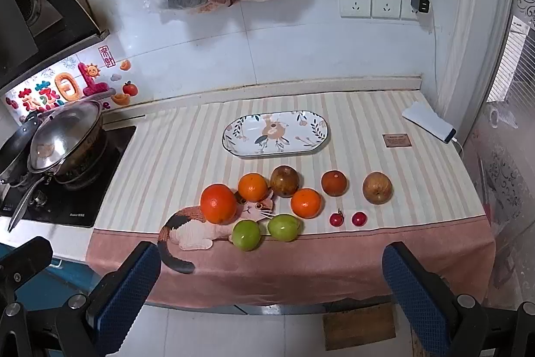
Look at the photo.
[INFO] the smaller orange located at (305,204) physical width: 6 cm
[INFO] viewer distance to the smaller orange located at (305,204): 53 cm
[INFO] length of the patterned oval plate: 28 cm
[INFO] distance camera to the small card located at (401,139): 66 cm
